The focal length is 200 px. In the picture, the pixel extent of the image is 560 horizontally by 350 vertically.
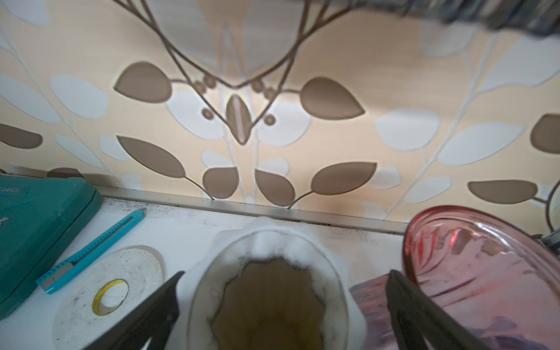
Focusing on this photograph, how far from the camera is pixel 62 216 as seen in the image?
1.035 feet

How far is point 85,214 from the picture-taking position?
0.35 metres

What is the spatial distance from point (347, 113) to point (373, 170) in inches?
4.31

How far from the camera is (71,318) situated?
0.851ft

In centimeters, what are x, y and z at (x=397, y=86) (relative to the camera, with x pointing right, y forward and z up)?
(13.1, 22.5, 9.2)

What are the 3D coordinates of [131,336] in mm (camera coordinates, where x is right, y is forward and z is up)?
(-49, 63, -49)

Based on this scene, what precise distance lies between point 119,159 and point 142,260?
0.18 meters

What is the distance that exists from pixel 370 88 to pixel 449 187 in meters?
0.22

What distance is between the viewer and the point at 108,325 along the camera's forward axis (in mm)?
258

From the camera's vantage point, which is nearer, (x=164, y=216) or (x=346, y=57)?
(x=346, y=57)

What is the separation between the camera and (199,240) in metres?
0.34

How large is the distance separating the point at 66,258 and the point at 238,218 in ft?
0.90

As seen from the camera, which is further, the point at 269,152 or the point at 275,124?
the point at 269,152

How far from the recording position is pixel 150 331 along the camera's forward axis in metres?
0.07

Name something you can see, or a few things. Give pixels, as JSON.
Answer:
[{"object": "white vase", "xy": [266, 251]}, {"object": "pink glass vase", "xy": [484, 273]}]

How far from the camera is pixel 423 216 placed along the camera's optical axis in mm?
132

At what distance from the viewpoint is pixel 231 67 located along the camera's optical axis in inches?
9.17

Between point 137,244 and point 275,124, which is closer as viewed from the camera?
point 275,124
